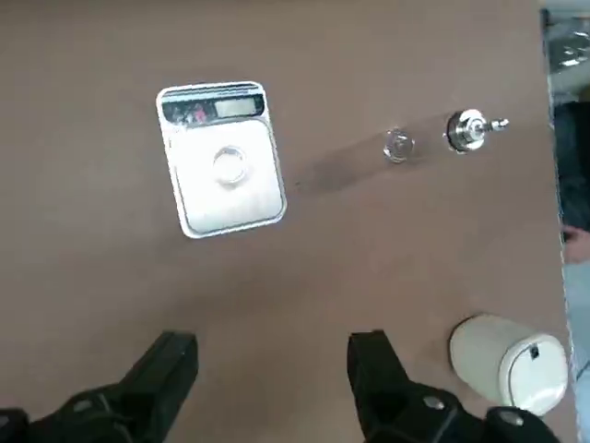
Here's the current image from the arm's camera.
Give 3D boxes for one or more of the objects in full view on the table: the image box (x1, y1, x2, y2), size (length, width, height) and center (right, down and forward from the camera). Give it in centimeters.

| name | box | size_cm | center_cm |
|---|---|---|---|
| silver digital scale | [157, 82, 287, 238] | [20.3, 14.7, 3.1] | [-10.0, -8.9, 50.2] |

